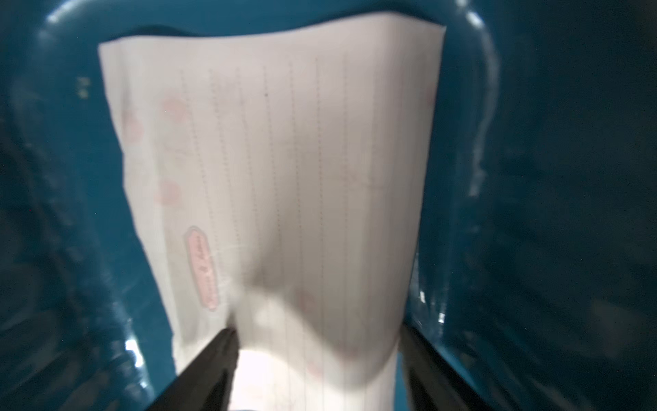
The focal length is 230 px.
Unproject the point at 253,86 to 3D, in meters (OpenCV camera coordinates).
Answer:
(-0.019, -0.034, 0.068)

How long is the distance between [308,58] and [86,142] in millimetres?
78

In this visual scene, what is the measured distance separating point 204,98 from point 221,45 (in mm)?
15

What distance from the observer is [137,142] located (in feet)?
0.26

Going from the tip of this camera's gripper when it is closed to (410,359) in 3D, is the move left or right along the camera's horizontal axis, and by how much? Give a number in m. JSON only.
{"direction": "right", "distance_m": 0.036}

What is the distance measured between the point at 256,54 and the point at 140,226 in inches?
3.07

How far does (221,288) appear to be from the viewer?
92 mm

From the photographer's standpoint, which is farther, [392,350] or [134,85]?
[392,350]

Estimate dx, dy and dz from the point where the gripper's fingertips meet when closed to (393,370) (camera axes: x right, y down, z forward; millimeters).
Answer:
(32, 15, 4)

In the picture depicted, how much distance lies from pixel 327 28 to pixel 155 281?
0.374 feet

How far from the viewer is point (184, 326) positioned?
10.4 cm

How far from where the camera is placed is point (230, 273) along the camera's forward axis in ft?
0.30

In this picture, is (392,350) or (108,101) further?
(392,350)

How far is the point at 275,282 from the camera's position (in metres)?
0.09

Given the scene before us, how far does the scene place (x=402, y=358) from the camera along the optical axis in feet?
0.32

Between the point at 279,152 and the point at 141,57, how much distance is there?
49 millimetres

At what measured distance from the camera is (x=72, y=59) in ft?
0.22

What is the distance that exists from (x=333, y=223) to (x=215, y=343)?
0.190 ft

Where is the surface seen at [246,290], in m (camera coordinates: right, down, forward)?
(-0.029, 0.031, 0.092)

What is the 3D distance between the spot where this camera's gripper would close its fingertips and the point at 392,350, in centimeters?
3.1

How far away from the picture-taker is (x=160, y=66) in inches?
2.75

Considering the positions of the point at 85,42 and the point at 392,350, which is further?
the point at 392,350

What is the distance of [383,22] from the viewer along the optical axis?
0.06 meters

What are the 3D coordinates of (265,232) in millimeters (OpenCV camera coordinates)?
(-20, 8, 85)
